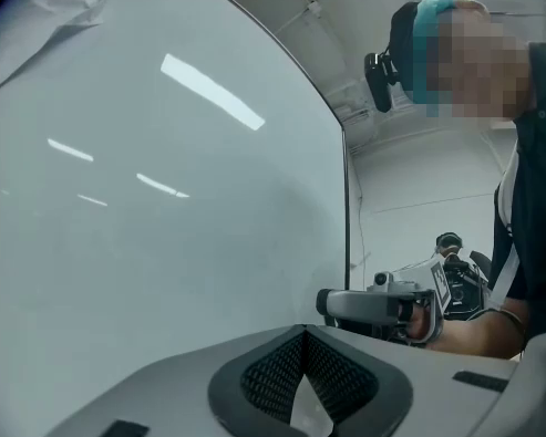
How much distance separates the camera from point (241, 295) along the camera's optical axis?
0.168 meters

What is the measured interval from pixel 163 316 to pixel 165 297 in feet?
0.054

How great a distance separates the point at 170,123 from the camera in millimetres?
148

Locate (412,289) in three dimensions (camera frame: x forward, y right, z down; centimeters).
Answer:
(13.7, 15.6, 7.8)

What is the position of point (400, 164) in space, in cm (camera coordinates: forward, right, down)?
(174.4, 159.0, -75.6)

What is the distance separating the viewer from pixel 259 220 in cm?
20.7

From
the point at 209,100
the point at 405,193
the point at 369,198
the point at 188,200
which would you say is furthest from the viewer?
the point at 369,198

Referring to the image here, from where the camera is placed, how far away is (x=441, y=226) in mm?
1217

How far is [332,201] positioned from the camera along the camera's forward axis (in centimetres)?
35.8

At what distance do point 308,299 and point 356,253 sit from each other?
5.242 feet

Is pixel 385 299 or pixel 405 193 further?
pixel 405 193

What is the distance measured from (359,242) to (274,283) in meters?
1.788

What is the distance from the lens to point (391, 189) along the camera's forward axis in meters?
1.733

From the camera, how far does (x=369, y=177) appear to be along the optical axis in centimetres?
198.4

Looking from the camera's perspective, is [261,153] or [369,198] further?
[369,198]

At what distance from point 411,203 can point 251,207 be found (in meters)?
2.066

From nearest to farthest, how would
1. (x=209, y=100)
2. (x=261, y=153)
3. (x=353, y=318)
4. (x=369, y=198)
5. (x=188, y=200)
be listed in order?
(x=353, y=318) → (x=188, y=200) → (x=209, y=100) → (x=261, y=153) → (x=369, y=198)

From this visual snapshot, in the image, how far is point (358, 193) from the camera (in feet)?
6.524

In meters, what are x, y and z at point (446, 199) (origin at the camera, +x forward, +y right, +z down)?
(1.245, 1.861, -0.280)

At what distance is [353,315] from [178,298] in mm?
150

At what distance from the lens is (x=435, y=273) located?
13.3cm

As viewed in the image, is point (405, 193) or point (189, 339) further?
point (405, 193)

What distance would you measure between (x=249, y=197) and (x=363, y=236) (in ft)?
6.302
